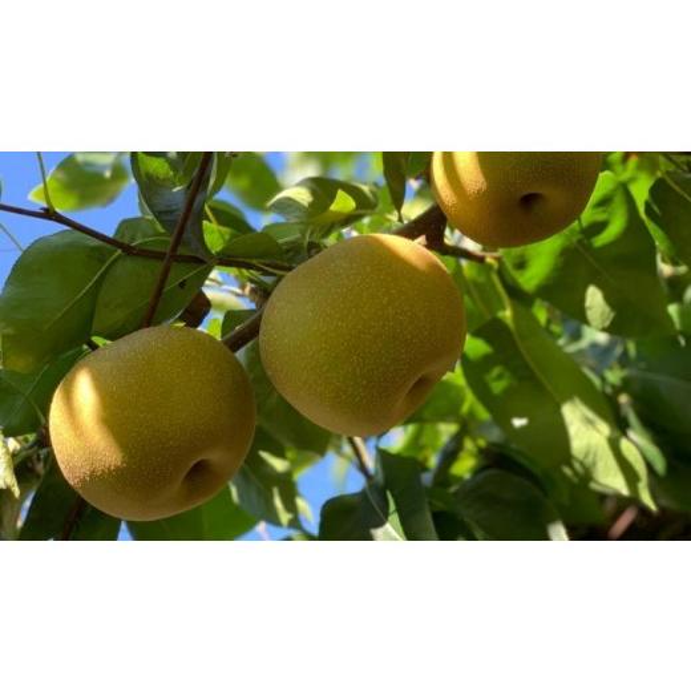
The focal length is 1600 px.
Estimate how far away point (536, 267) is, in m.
0.791
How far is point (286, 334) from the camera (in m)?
0.603
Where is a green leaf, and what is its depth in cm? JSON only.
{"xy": [550, 407], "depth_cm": 83.4}
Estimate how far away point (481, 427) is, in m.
0.956
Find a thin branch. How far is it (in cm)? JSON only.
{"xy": [177, 237], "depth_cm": 66.2}
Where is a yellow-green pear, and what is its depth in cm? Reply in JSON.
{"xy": [153, 421], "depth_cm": 59.1}
